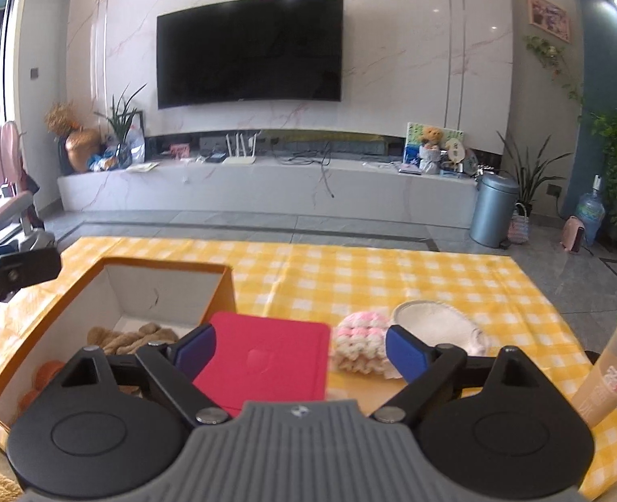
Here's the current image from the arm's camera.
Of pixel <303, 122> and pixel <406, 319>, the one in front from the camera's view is pixel <406, 319>.
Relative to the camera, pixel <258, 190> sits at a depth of 1.7 m.
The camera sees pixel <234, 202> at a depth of 1.7 m.
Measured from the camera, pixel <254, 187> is 1.7 m away.
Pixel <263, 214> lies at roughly 1.7 m from the camera.
